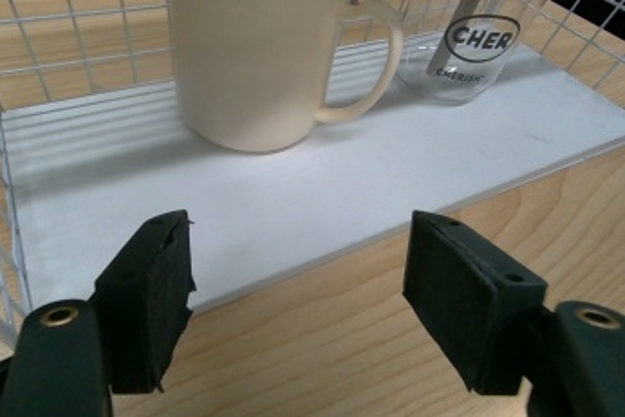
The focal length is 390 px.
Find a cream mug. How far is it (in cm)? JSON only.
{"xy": [253, 46], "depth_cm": 16.6}
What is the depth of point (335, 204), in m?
0.201
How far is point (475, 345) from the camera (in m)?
0.074
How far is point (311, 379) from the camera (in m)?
0.162
